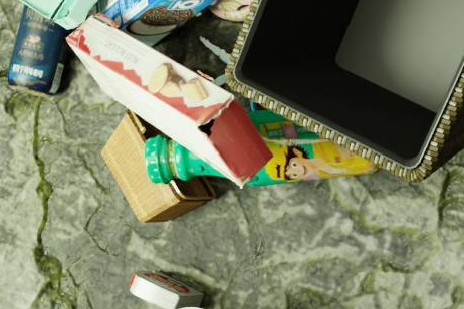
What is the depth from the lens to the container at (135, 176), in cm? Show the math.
Opposite edges: (122, 116), (214, 198)
Physical size parallel to the image plane ~ 12.2 cm
Size in pixels = sqrt((214 - 122)**2 + (198 - 116)**2) = 123 px
Focal length ~ 920 px
Distance = focal length * physical size / size in pixels = 920 * 12.2 / 123 = 91.3 cm
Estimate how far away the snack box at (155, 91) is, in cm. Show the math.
Opposite edges: (76, 28), (266, 162)
Physical size parallel to the image plane ~ 20.4 cm
Size in pixels = sqrt((266 - 76)**2 + (162 - 28)**2) = 232 px
Distance = focal length * physical size / size in pixels = 920 * 20.4 / 232 = 80.9 cm
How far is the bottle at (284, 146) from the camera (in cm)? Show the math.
Opposite edges: (144, 167), (376, 167)
Physical size parallel to the image plane ~ 20.9 cm
Size in pixels = 376 - 144 = 232 px
Distance = focal length * physical size / size in pixels = 920 * 20.9 / 232 = 82.9 cm
